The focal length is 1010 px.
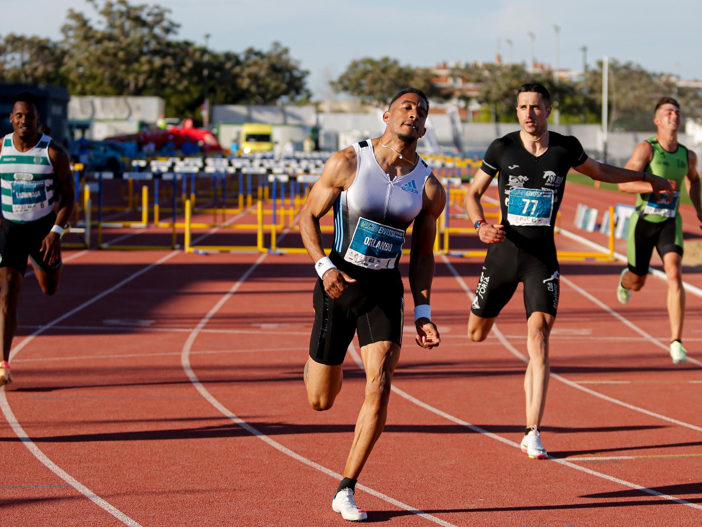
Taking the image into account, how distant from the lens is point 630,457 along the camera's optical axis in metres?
5.89

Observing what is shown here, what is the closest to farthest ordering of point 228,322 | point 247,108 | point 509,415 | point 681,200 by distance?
point 509,415 → point 228,322 → point 681,200 → point 247,108

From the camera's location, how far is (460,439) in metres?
6.27

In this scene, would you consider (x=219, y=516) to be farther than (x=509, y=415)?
No

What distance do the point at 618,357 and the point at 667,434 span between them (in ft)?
9.51

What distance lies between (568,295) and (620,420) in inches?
276

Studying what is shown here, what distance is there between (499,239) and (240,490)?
2.01 metres

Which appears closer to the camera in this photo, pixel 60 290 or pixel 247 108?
pixel 60 290

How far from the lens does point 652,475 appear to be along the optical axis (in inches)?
217

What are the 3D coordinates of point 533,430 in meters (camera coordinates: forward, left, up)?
(5.85, -1.05, -0.96)

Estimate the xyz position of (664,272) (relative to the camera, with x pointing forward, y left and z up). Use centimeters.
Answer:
(1559, -482, -14)

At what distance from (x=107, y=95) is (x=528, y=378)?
75945 mm

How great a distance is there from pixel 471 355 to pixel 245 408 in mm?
2983

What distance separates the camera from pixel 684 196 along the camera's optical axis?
132 ft

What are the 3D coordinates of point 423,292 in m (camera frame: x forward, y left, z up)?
(4.99, -0.36, -0.14)

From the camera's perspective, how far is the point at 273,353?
933 centimetres

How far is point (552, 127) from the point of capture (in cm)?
7310

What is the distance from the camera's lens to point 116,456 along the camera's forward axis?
573cm

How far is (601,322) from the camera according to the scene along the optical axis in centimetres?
1152

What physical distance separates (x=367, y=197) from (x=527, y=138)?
183 cm

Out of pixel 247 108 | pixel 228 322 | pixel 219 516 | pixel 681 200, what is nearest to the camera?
pixel 219 516

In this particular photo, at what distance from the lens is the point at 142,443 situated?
6024 mm

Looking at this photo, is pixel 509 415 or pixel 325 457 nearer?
pixel 325 457
